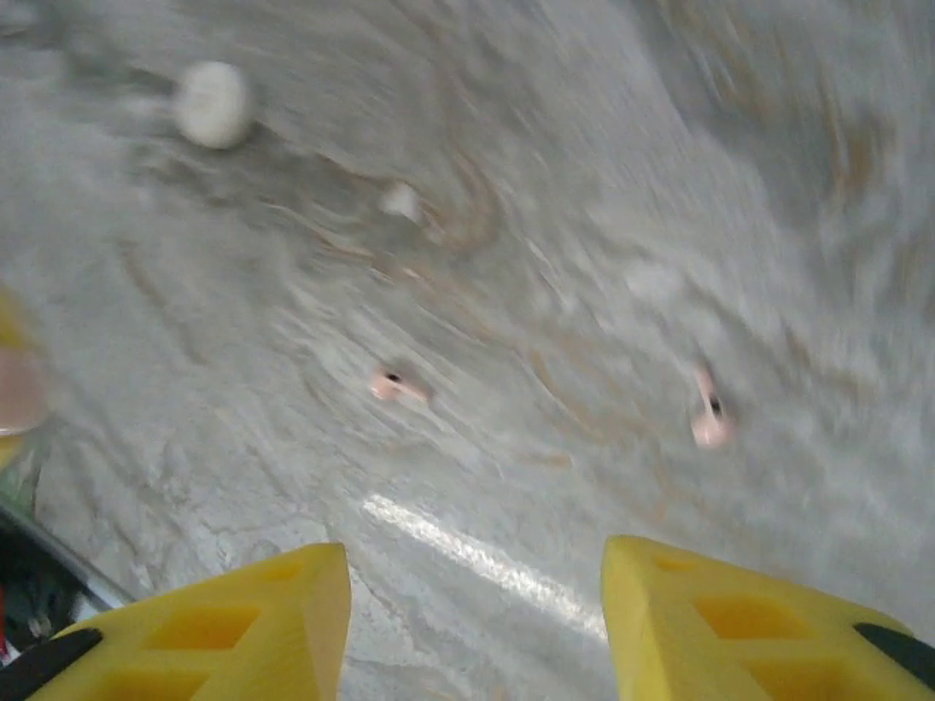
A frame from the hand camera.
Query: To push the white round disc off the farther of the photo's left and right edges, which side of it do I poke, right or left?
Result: left
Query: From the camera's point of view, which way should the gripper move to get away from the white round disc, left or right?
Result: right
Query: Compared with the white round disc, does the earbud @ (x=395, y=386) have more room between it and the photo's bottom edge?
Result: no
